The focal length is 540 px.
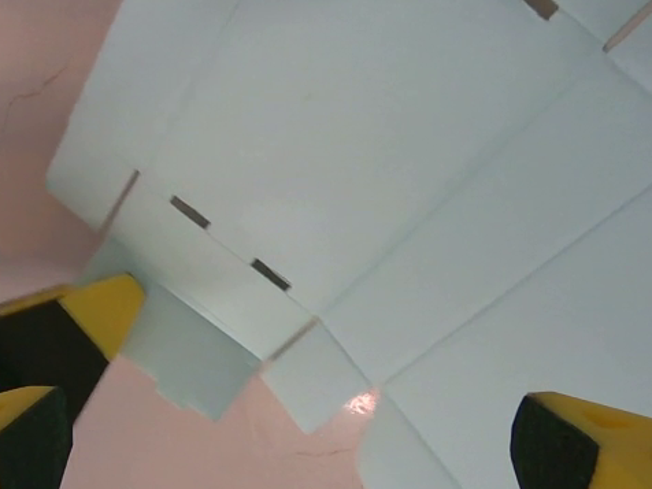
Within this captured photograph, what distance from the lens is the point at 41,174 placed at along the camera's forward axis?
0.340m

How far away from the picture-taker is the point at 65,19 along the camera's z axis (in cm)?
29.5

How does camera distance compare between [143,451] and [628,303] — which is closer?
[628,303]

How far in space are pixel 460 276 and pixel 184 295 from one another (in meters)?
0.150

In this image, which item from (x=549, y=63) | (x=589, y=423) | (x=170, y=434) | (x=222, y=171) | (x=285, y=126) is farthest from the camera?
(x=170, y=434)

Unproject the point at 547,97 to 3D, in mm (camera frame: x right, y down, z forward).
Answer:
(71, -47, 177)

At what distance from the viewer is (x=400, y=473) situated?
24.0 centimetres

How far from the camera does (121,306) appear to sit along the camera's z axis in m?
0.242

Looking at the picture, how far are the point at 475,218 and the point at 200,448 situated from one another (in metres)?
0.211

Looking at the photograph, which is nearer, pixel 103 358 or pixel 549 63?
pixel 549 63

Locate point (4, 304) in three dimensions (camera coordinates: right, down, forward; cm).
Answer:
(-14.6, 2.8, 23.4)

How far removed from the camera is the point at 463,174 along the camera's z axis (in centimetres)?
19.7

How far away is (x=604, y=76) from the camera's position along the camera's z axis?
168mm

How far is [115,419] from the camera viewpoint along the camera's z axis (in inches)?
13.85

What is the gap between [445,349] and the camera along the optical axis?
215 millimetres

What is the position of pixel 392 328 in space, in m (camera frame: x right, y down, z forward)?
(0.027, 0.034, 0.226)

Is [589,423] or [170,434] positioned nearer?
[589,423]

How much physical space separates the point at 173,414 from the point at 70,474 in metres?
0.154

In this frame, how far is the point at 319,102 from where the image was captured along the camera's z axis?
0.721ft

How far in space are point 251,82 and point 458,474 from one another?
186 millimetres

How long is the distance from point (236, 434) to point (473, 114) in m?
0.204

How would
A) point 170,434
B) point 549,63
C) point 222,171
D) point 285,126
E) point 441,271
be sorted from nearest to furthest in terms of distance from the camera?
point 549,63, point 441,271, point 285,126, point 222,171, point 170,434

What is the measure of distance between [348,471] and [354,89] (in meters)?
0.172
